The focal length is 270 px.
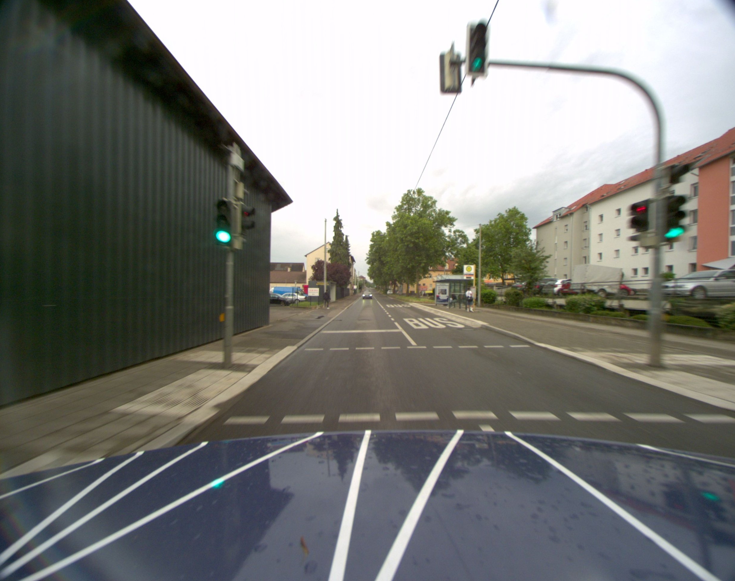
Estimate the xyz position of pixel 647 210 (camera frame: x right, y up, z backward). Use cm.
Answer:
(529, 150, -514)

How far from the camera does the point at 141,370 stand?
5.30 m

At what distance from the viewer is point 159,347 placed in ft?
18.3

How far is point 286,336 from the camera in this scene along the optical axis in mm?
9777

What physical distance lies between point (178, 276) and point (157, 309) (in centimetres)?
96

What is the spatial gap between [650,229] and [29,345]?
9.88m

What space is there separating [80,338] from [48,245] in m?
1.37

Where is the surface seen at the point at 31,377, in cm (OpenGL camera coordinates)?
(-425, -110, -347)

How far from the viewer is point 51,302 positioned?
12.1 ft

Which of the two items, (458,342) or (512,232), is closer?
(458,342)

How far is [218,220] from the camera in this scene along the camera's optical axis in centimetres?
502

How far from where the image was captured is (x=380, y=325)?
13.1 m

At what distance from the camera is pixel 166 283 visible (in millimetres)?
5750

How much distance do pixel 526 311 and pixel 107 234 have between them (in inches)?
876

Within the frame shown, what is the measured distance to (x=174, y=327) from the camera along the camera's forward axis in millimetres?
6039

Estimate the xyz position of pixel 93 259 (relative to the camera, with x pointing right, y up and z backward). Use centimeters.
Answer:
(-426, 48, -429)

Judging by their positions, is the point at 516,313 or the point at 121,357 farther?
the point at 516,313

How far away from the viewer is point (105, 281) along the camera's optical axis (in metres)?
4.44

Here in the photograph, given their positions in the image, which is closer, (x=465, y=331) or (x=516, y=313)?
(x=465, y=331)

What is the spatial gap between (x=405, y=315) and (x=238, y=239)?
13.9 m

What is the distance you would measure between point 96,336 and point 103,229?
1686 millimetres

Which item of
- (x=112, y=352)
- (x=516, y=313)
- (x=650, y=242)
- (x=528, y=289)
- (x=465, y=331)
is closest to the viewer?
(x=112, y=352)

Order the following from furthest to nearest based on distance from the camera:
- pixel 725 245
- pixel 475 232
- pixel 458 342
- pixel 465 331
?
pixel 475 232
pixel 725 245
pixel 465 331
pixel 458 342
